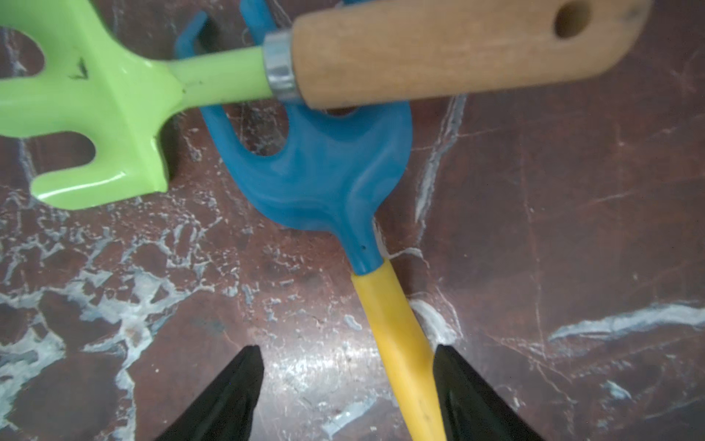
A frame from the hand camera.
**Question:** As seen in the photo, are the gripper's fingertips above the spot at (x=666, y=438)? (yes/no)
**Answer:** yes

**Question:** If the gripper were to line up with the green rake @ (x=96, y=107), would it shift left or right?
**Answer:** left

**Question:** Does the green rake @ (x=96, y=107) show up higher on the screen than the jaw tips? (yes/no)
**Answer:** yes

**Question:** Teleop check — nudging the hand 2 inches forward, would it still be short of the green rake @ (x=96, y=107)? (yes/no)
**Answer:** no

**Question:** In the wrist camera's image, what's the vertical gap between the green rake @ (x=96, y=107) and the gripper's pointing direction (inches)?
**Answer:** up 3.2

